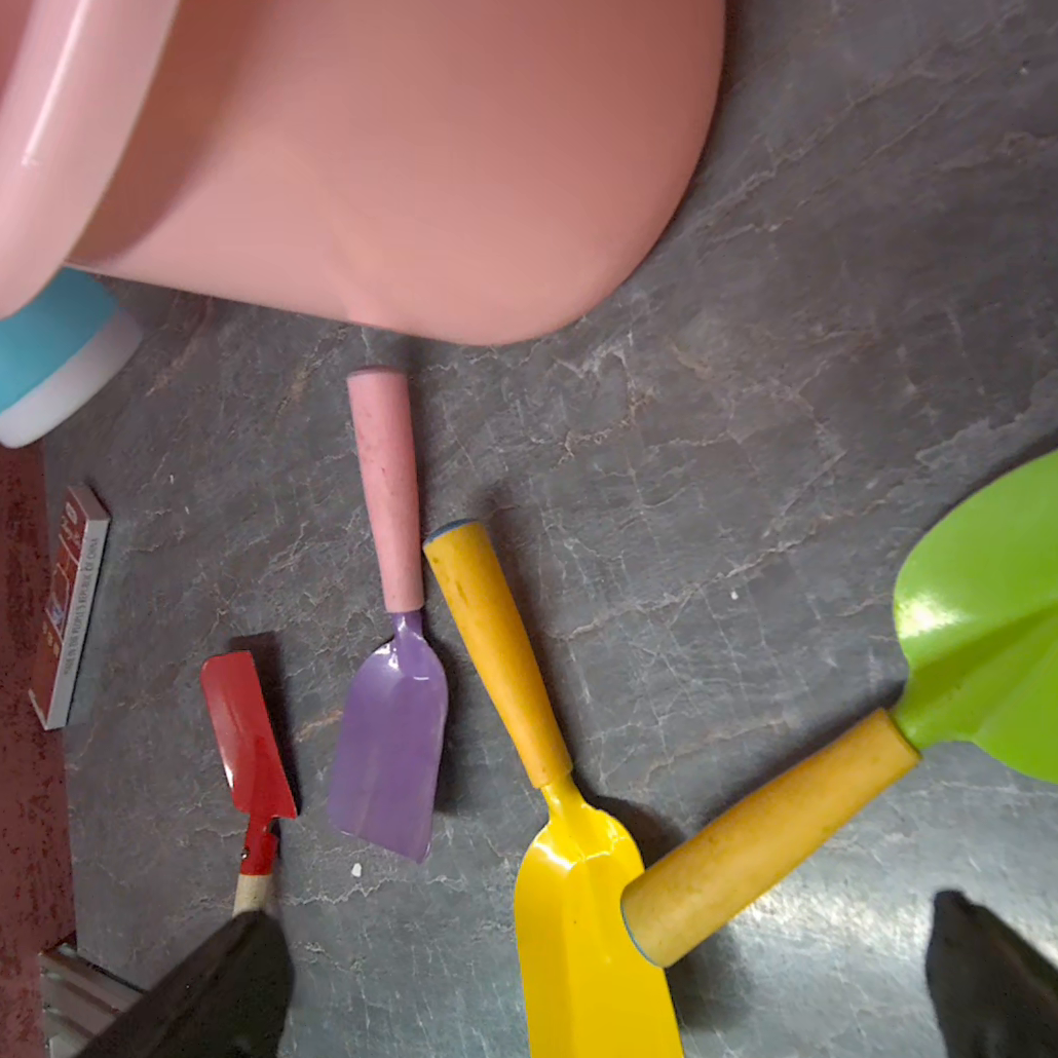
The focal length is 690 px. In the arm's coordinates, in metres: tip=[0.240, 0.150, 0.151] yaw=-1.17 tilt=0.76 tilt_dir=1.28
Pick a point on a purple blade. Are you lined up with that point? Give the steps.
Purple blade: at (397, 705)
Where the gripper would land if lowered vertically: (867, 747)
Gap right in the picture ≈ -0.220 m
Gap up in the picture ≈ -0.017 m, after correcting for the viewing angle (in raw pixels, the point is above the landing spot)
Picture right, in the arm's axes = (cos(yaw), sin(yaw)) = (cos(-1.17), sin(-1.17)) = (0.390, -0.921)
Picture up, in the arm's axes = (-sin(yaw), cos(yaw)) = (0.921, 0.390)
Move = gap right × picture right + gap up × picture up = -0.220 × (0.390, -0.921) + (-0.017) × (0.921, 0.390) = (-0.101, 0.196) m
New position = tip + move = (0.240, 0.150) + (-0.101, 0.196) = (0.139, 0.346) m
Distance to move = √((-0.101)² + 0.196²) = 0.220 m
Lined up (within 0.02 m)? 0.220 ≥ 0.02, so no
